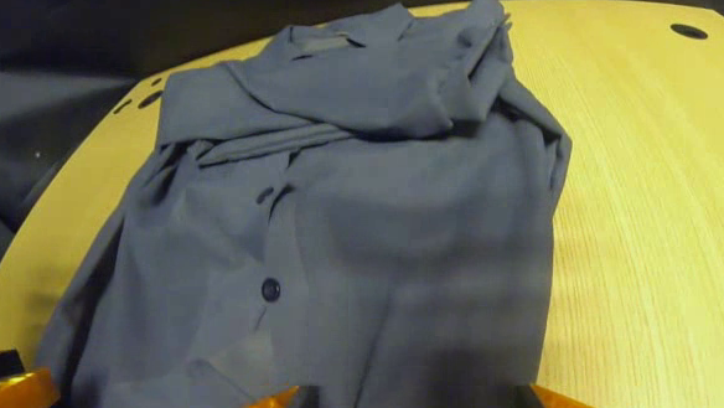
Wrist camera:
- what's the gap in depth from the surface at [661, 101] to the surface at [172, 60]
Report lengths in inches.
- 14.7in
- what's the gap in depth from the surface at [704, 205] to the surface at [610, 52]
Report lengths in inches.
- 6.2in
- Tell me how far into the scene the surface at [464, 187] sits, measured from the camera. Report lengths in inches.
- 9.7in
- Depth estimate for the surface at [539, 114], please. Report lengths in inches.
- 9.9in
